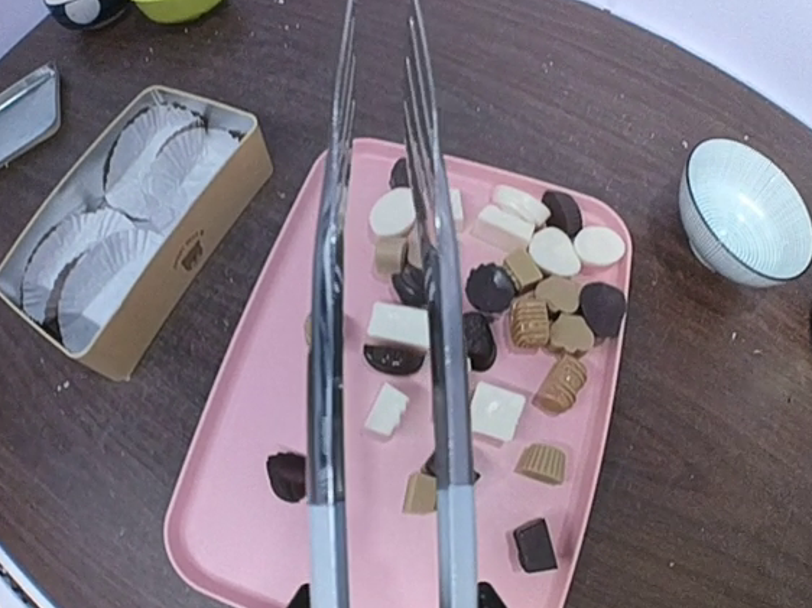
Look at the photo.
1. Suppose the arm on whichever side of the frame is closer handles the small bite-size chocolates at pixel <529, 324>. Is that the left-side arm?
No.
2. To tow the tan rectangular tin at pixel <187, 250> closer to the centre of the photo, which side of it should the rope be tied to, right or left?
Right.
